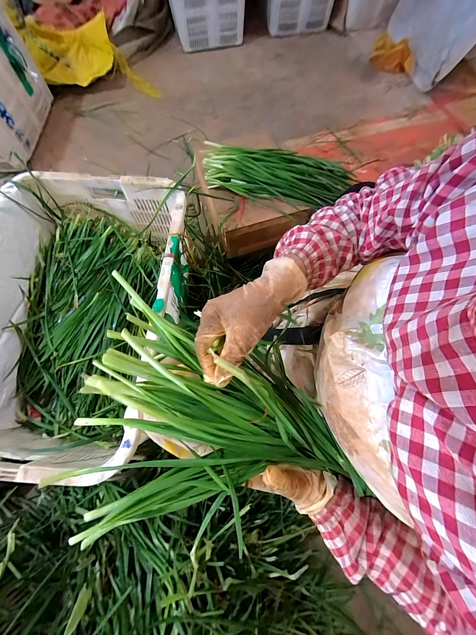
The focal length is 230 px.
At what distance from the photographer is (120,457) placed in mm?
372

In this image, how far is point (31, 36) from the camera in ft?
3.56

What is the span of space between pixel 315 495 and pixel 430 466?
0.573 feet

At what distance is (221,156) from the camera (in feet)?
2.06

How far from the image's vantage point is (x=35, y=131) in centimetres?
109.4

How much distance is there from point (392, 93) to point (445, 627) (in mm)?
1890

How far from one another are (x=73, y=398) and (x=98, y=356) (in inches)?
4.87

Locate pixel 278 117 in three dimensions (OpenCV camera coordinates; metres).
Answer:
(0.202, -0.991, 1.119)

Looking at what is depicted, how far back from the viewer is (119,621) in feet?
1.25

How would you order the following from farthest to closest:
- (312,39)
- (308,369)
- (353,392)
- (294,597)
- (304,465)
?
(312,39), (294,597), (308,369), (304,465), (353,392)

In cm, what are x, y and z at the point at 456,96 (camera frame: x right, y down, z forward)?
(113.8, -115.0, 117.3)

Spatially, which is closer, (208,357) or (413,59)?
(208,357)

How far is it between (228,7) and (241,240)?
1624mm

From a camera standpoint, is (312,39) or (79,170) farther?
(312,39)

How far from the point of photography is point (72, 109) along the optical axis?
125.8 cm

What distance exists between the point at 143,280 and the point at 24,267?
0.30m

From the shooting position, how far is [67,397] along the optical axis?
1.897 ft

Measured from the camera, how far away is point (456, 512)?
0.426 ft

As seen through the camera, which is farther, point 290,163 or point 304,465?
point 290,163

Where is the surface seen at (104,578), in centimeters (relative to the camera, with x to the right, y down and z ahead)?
(-25.1, 49.1, 42.5)

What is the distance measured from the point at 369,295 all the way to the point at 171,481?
11.77 inches

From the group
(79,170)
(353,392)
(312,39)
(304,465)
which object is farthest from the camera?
(312,39)

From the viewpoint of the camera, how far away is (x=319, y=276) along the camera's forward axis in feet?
0.91
